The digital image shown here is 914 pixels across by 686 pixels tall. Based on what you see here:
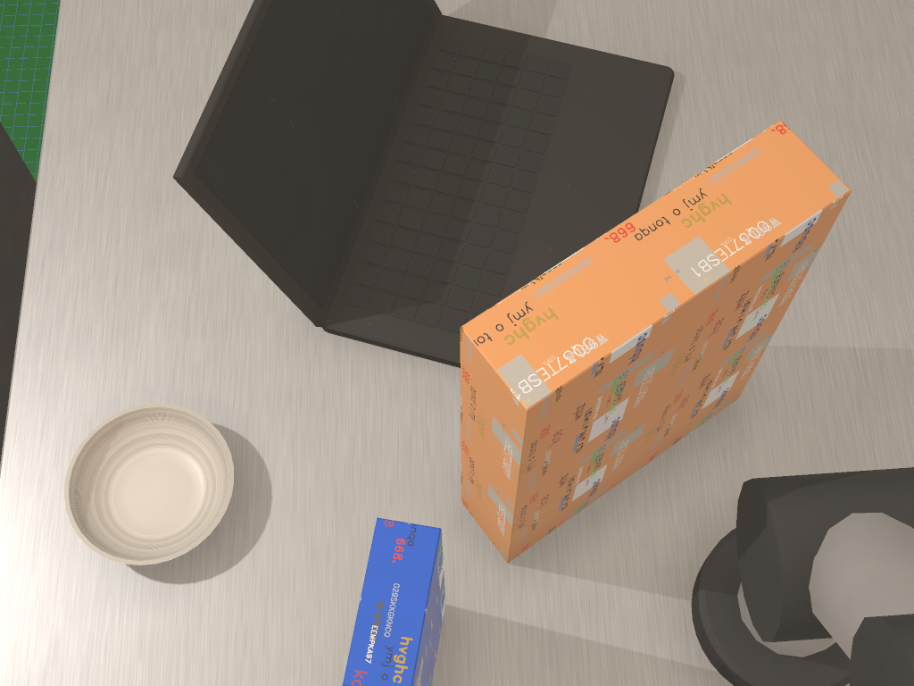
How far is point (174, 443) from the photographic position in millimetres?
869

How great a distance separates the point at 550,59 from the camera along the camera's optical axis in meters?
1.005

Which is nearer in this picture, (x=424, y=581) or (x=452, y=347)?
(x=424, y=581)

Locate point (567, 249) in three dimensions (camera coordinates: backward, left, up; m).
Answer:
(-0.929, -0.085, 0.072)

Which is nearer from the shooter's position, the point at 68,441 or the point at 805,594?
the point at 805,594

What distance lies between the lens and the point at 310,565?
83.8 cm

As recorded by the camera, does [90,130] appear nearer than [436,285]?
No

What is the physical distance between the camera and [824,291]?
3.037 feet

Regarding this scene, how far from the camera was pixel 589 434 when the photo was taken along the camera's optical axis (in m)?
0.692

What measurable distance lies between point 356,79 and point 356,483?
30.5 centimetres

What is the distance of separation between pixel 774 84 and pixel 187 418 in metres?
0.550

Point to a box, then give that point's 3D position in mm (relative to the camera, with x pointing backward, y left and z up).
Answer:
(635, 337), at (-595, -88, 3)

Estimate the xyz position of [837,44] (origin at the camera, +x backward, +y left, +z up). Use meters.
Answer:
(-1.025, -0.323, 0.253)

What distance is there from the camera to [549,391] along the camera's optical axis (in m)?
0.582

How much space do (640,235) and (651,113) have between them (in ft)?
1.283

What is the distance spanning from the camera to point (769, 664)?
77.4cm

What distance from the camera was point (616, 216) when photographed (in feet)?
3.086

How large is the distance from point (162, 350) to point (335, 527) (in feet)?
0.633
